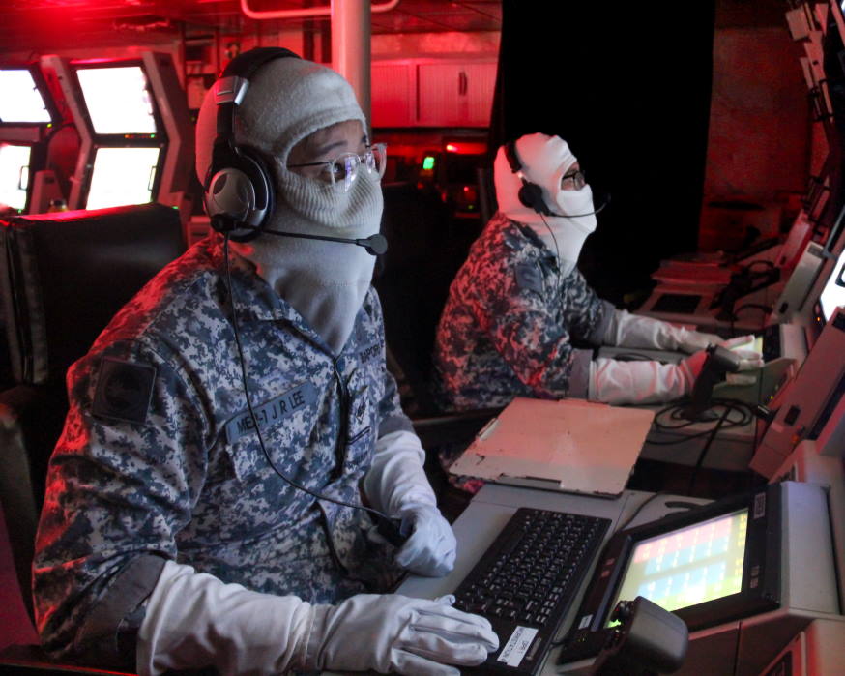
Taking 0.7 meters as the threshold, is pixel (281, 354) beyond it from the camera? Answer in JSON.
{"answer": true}
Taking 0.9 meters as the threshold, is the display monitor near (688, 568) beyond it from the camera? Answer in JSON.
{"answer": true}
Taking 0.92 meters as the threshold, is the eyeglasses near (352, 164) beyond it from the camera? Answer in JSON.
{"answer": true}
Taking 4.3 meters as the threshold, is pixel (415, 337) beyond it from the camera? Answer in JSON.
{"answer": false}
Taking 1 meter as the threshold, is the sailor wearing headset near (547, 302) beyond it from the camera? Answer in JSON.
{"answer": true}
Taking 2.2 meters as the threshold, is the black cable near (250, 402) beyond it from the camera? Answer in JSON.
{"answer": false}
